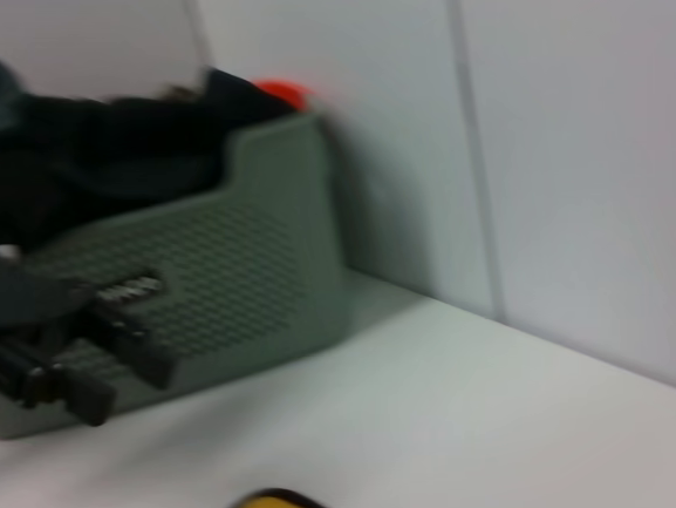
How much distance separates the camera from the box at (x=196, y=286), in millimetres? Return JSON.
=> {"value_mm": 543}
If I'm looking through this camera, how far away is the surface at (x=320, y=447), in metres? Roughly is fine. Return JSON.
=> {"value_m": 0.48}
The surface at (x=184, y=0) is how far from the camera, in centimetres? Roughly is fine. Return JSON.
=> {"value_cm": 78}
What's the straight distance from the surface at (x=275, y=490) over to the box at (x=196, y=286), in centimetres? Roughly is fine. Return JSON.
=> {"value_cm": 18}
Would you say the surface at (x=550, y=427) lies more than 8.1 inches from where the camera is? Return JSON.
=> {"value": true}
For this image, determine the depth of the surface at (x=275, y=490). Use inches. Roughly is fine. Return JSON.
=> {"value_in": 17}
